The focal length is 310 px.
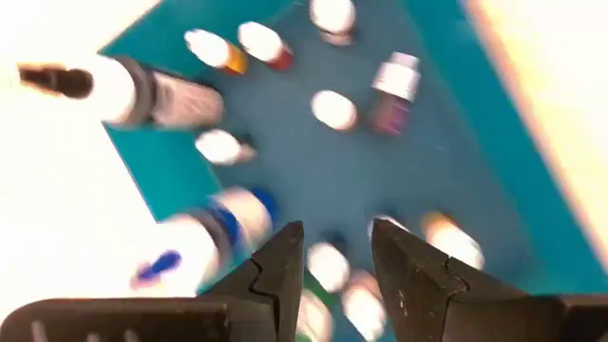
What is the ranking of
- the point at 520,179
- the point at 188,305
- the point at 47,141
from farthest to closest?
the point at 47,141
the point at 520,179
the point at 188,305

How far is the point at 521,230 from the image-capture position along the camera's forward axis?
0.19 metres

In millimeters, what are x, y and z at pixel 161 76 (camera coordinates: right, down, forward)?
(-77, -51, 161)

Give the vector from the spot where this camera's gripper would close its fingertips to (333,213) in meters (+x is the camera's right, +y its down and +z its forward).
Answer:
(0.009, 0.008, 0.104)

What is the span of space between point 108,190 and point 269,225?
0.488 ft

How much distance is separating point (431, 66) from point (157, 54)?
0.17 meters

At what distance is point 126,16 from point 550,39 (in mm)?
283

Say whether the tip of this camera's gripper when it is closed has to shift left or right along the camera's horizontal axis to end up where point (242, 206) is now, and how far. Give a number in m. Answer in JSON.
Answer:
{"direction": "left", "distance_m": 0.047}

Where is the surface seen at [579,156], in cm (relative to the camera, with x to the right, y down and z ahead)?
(15.8, -1.0, 17.6)

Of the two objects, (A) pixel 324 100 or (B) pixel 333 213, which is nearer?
(A) pixel 324 100

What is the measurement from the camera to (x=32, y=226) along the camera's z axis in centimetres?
27.5

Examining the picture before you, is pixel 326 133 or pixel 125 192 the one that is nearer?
pixel 326 133

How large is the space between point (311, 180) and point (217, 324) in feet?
0.59

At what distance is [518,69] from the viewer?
17.8cm

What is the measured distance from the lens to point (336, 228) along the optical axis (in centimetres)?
21.4

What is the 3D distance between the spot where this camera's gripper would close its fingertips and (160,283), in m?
0.07

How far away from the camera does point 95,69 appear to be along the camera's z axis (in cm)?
13.5

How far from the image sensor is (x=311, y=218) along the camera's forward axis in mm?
217

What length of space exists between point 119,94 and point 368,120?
0.14m

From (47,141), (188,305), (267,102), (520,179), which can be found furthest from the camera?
(47,141)

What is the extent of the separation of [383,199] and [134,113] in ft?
0.50

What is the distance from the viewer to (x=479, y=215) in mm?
192

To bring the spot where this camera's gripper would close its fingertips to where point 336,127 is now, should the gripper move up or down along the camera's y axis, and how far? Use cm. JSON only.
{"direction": "up", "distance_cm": 4.7}

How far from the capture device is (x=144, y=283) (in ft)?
0.39

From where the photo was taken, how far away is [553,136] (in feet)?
0.58

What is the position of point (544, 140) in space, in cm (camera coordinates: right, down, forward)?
(14.0, -2.0, 17.9)

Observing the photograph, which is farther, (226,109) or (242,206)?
(226,109)
